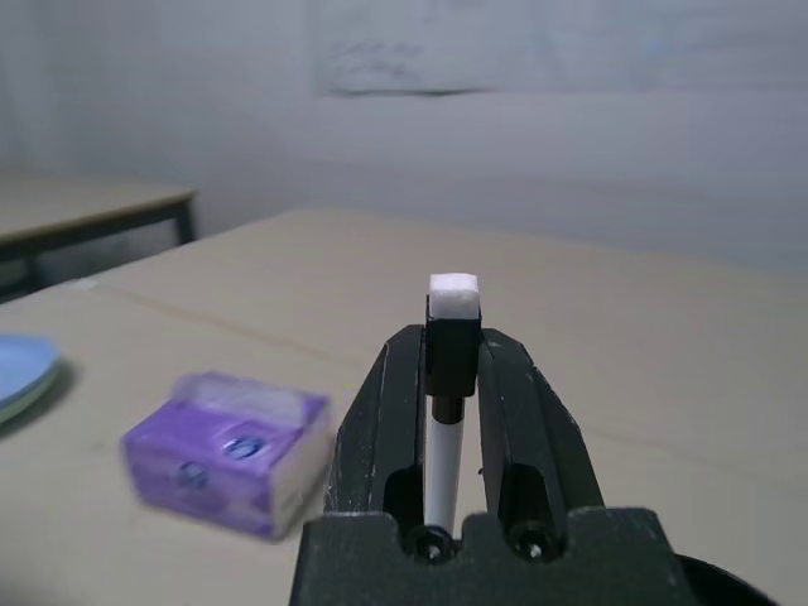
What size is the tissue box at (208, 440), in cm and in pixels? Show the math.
Physical span ≈ 13.8 cm
Opposite edges: (141, 421), (320, 474)
Span in the image = √((320 - 141)² + (474 - 421)²) = 187 px
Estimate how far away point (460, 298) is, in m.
0.116
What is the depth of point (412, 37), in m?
1.252
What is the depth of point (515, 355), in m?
0.110
